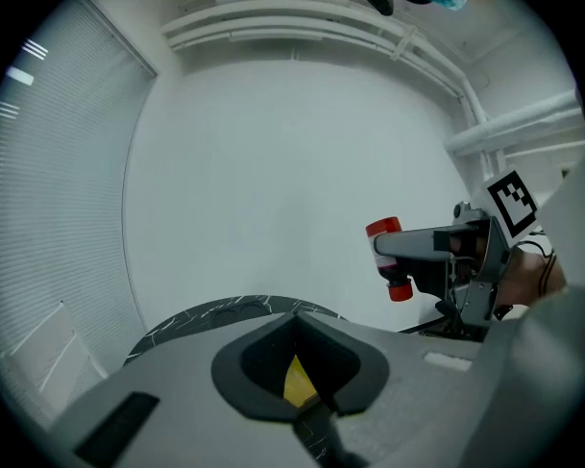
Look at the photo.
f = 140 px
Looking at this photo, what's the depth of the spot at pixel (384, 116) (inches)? About 35 in.
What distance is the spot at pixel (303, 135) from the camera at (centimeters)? Its depth is about 89 cm.
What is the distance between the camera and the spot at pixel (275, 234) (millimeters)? Approximately 930 mm.
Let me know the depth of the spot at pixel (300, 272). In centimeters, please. Close to 94 cm.
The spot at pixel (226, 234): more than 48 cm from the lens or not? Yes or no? Yes
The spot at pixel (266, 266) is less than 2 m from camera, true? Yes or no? Yes
